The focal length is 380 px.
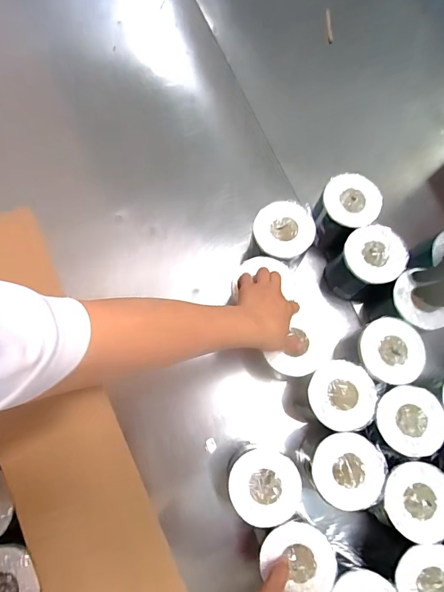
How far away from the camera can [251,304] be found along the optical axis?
46.0 centimetres

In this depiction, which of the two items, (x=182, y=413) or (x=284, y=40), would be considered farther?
(x=284, y=40)

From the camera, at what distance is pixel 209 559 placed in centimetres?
78.3

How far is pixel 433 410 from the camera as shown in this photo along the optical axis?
1.689 feet

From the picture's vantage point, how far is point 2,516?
0.476m

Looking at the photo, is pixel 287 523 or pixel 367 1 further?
pixel 367 1

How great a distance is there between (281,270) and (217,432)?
286 millimetres

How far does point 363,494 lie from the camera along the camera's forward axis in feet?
1.599

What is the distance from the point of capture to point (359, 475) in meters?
0.494

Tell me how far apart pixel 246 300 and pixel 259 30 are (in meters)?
0.959

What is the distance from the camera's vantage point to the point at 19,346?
0.725 feet

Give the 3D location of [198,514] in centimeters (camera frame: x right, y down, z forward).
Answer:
(-5.0, 46.6, 80.7)

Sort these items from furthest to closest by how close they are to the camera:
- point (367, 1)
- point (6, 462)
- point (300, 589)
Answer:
point (367, 1)
point (300, 589)
point (6, 462)

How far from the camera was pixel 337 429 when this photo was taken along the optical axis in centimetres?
50.9

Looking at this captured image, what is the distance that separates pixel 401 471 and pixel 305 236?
35.0 centimetres

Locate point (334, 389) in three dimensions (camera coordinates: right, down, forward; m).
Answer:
(0.157, 0.129, 0.525)

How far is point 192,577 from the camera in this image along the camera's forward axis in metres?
0.771

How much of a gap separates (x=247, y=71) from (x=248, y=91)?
5.2cm

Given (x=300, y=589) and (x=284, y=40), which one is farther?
(x=284, y=40)

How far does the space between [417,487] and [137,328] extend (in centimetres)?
43.0

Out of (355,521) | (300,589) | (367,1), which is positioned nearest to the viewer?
(300,589)

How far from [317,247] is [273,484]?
405 millimetres

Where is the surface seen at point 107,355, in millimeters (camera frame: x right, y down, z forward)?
(-87, 45, 289)
